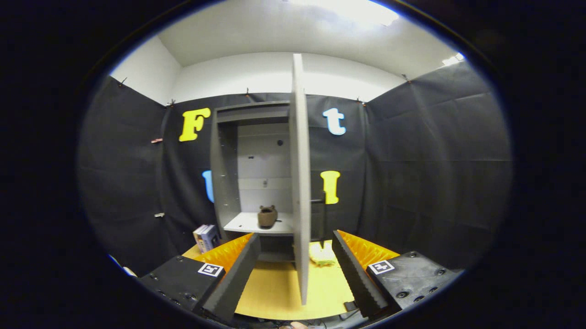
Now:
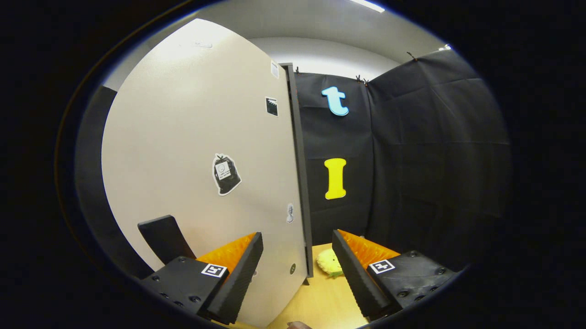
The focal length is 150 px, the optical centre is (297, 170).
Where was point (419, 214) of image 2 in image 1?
[400, 220]
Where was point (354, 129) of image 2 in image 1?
[349, 146]
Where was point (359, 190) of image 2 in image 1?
[350, 198]
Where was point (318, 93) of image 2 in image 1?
[320, 114]
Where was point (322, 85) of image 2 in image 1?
[324, 107]
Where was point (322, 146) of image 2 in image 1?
[320, 160]
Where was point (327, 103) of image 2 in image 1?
[326, 124]
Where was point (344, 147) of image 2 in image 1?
[339, 161]
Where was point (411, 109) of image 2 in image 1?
[398, 130]
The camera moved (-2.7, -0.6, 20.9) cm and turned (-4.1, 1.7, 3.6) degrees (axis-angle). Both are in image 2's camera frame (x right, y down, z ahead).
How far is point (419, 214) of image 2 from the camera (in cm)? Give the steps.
Same point in image 1: (400, 220)
Lens distortion: too large to triangulate
Depth by eye ≈ 63.9 cm
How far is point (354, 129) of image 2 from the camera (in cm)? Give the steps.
Same point in image 1: (349, 146)
Lens distortion: too large to triangulate
Depth by eye ≈ 101.7 cm
